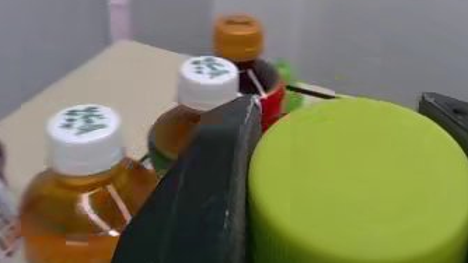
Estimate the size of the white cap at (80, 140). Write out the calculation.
Physical size ≈ 3.0 cm
Edges: (48, 145), (121, 134)
Apparent size = √((121 - 48)² + (145 - 134)²) = 74 px
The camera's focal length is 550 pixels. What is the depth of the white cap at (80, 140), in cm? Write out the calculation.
Depth = focal length · physical size / apparent size = 550 · 3.0 / 74 = 22.3 cm
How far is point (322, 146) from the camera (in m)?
0.079
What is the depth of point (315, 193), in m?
0.072
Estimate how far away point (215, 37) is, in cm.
32.5
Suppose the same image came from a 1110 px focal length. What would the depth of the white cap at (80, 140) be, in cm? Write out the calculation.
Depth = focal length · physical size / apparent size = 1110 · 3.0 / 74 = 45.0 cm
